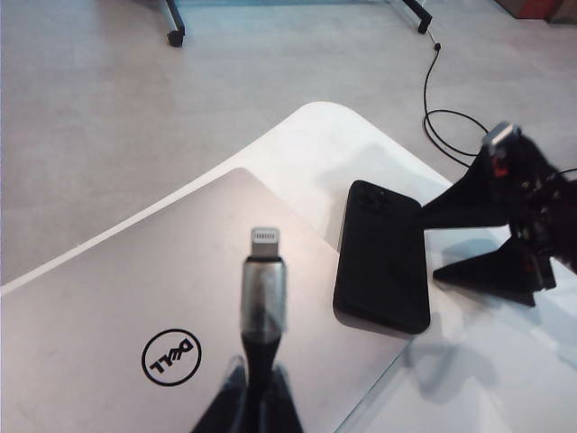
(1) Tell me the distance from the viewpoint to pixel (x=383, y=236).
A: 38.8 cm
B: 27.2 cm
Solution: A: 38.8 cm
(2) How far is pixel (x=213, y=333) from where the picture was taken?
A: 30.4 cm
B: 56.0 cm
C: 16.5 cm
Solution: A: 30.4 cm
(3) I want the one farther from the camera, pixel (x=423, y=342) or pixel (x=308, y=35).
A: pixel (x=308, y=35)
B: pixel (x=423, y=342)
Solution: A: pixel (x=308, y=35)
